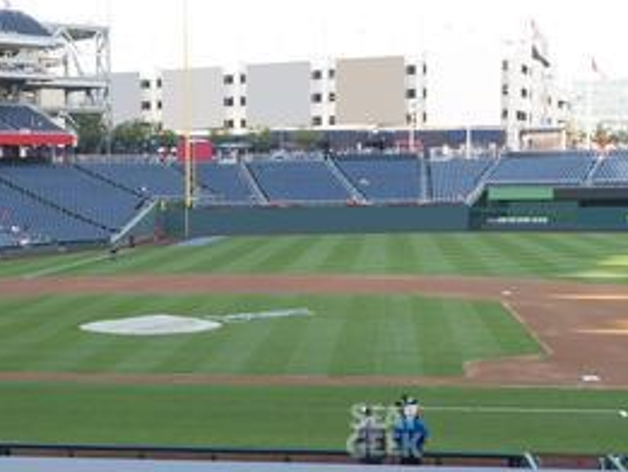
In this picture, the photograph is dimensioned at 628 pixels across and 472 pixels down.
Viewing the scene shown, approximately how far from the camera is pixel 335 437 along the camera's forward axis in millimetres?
22964

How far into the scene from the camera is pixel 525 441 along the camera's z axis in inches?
902

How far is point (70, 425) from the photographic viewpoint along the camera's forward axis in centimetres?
2361

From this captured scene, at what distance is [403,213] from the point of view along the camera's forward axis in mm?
81220

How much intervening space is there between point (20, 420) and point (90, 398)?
2.58 m

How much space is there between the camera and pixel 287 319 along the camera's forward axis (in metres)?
38.9

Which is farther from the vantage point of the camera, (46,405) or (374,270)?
(374,270)

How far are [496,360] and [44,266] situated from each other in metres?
31.7

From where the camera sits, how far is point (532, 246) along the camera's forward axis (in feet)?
217

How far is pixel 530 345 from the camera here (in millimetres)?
33687

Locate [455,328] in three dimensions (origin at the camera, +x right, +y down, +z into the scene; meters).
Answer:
(4.26, 2.85, 36.83)

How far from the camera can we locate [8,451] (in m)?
18.8

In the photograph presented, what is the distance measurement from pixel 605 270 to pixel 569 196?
3034 centimetres

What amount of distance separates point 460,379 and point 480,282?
64.5 feet

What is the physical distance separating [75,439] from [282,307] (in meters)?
20.1

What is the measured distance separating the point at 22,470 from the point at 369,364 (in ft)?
49.8

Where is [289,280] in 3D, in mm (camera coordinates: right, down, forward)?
(-1051, 1903, 50502)

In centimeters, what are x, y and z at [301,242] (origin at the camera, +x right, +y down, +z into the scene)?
(-78, 39, 7158)

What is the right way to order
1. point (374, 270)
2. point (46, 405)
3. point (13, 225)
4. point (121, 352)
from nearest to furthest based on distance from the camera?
point (46, 405)
point (121, 352)
point (374, 270)
point (13, 225)

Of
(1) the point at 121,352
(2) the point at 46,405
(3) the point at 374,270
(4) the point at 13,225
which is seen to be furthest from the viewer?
(4) the point at 13,225

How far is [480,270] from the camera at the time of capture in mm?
53318

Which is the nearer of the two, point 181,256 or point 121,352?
point 121,352

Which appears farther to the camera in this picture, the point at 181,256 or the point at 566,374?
the point at 181,256
